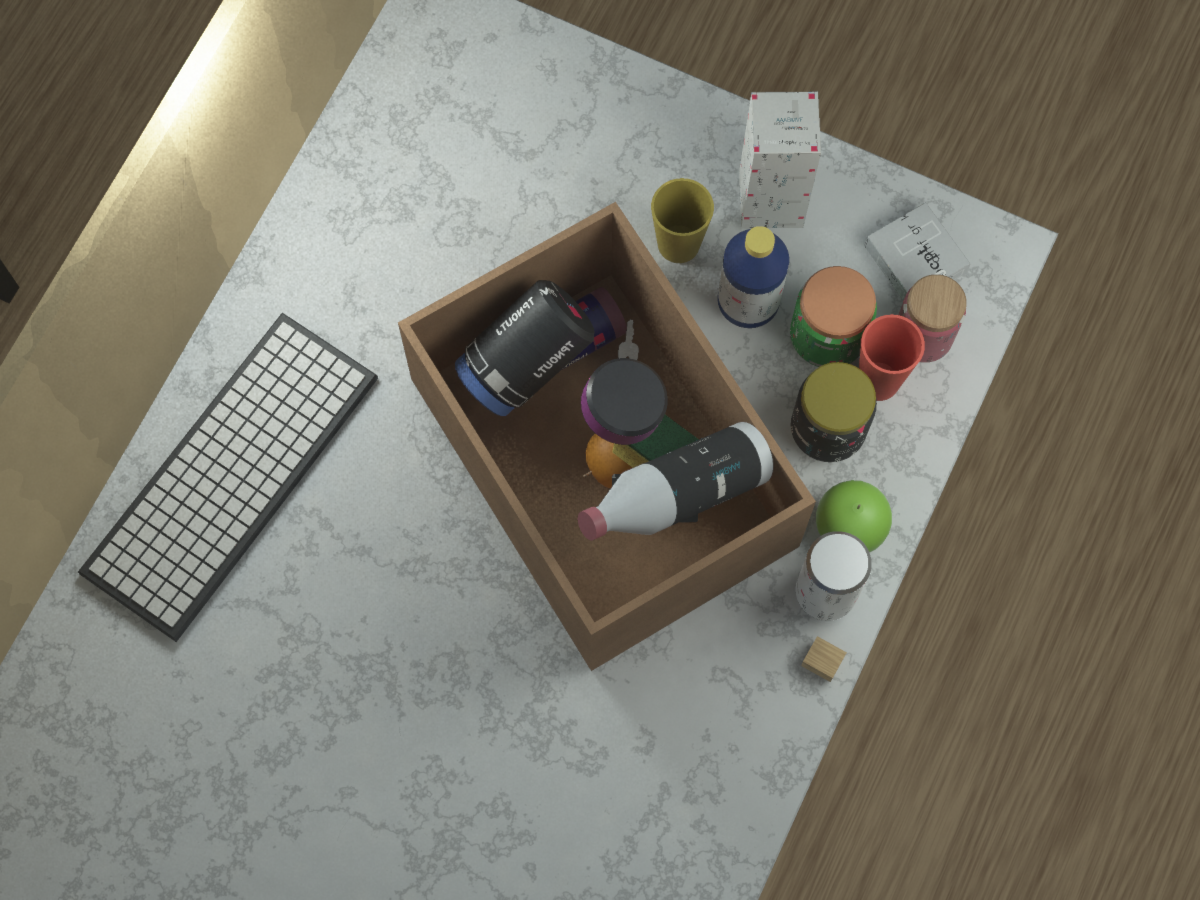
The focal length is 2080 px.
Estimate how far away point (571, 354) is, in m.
2.155
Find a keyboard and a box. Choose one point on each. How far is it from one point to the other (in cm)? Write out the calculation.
Keyboard: pixel (228, 476), depth ≈ 222.7 cm
Box: pixel (915, 250), depth ≈ 230.0 cm
Gap in the image plane ≈ 78.6 cm
Depth gap = 230.0 - 222.7 = 7.3 cm
Total distance = √(gap in the image plane² + depth gap²) = √(78.6² + 7.3²) = 78.9 cm
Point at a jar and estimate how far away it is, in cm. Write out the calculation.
Location: (833, 412)
Opposite edges: (796, 401), (871, 422)
Size in the image = √((871 - 796)² + (422 - 401)²) = 78 px
Actual size ≈ 8.0 cm
Distance = focal length × actual size / size in the image = 2080 × 8.0 / 78 = 213.3 cm
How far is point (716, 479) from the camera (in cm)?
204.4
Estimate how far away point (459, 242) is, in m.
2.331
